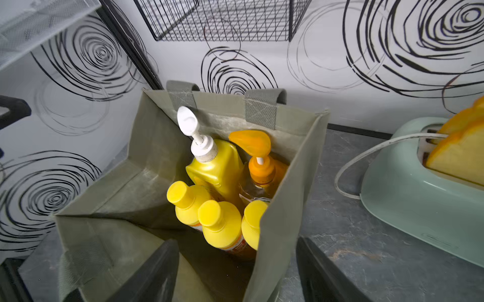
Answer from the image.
Q1. the depth at the big yellow bottle near (x=214, y=170)?
A1. 0.243 meters

Q2. Q: how far are the fingertips from the small orange dish soap bottle near (x=263, y=174)?
A2. 0.127 meters

Q3. does the gripper need to shift left to line up with the big yellow bottle near (x=214, y=170)
True or false?
A3. True

